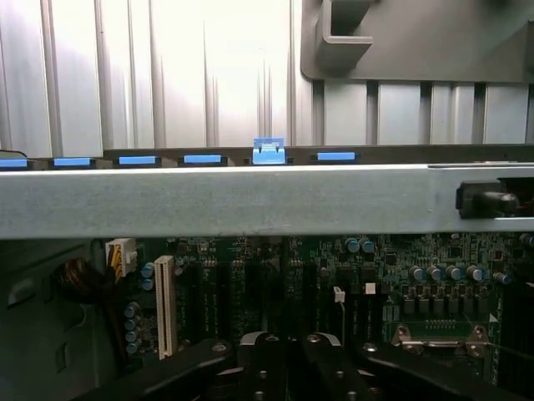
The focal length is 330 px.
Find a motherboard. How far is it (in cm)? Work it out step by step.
Pixel: (423, 294)
Edge pixels: (124, 308), (501, 308)
Span in pixels = 501 - 124 = 377 px
Physical span ≈ 27.0 cm
Distance from the camera = focal length * physical span / span in pixels = 330 * 27.0 / 377 = 23.6 cm
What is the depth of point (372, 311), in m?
0.230
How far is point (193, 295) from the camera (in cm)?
23.5
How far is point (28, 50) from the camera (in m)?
0.235
